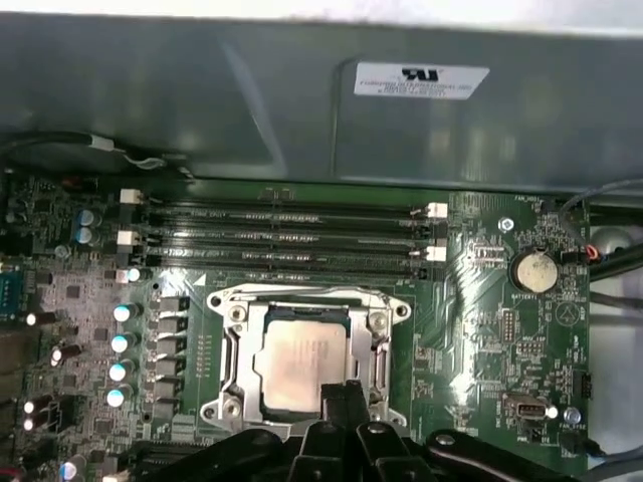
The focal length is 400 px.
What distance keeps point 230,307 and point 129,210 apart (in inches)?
2.66

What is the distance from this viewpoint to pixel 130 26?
8.3 cm

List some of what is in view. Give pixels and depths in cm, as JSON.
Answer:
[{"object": "round silver battery", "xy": [532, 269], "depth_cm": 19.7}, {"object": "green circuit board", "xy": [492, 332], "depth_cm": 20.1}, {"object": "cpu cover", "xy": [238, 342], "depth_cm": 19.7}]

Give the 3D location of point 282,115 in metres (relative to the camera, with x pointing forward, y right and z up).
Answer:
(0.124, -0.011, 0.040)

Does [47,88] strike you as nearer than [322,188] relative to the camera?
Yes

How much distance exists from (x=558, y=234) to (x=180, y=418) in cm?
21.4

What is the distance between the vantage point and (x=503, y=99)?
104 millimetres

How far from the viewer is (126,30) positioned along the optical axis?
0.085 meters

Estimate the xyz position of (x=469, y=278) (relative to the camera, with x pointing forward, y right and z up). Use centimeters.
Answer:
(20.2, 7.6, -1.7)

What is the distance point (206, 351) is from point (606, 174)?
201 mm

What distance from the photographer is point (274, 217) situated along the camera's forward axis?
20.3 centimetres

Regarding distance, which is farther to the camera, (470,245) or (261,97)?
(470,245)

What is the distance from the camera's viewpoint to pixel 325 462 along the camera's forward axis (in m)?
0.089

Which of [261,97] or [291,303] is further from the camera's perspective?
[291,303]

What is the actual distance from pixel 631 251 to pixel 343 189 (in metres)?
0.158

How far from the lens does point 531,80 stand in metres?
0.093

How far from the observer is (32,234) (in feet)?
0.671

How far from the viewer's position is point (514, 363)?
0.200 meters
